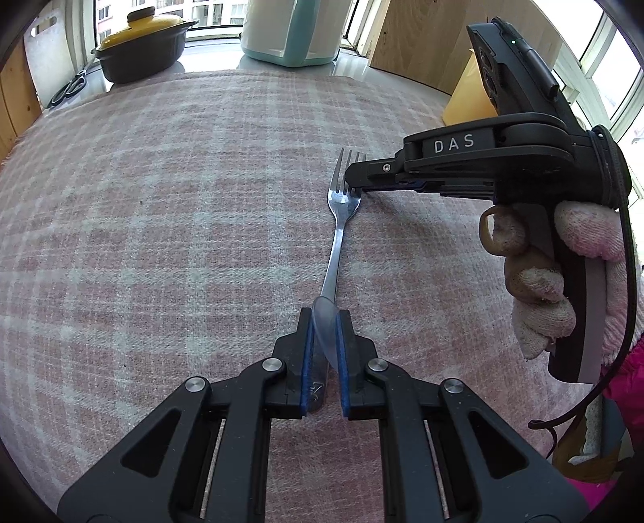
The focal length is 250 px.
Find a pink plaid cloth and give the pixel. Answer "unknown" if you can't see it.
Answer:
(181, 225)
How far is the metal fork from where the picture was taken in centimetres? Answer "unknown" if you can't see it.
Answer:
16.0
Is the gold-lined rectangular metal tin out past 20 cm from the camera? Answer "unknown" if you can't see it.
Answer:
unknown
